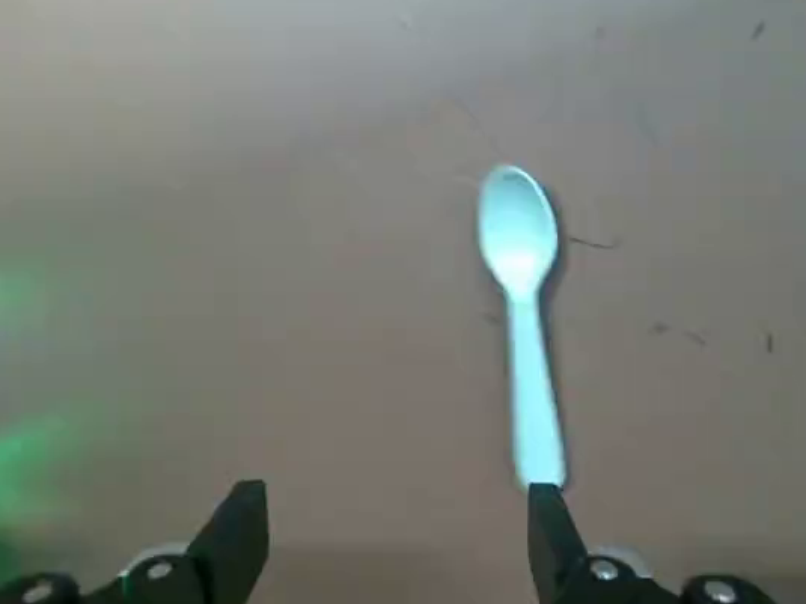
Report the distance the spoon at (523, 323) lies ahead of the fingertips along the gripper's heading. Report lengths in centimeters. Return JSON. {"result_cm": 11.9}
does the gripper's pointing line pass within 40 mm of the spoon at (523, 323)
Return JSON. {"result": false}
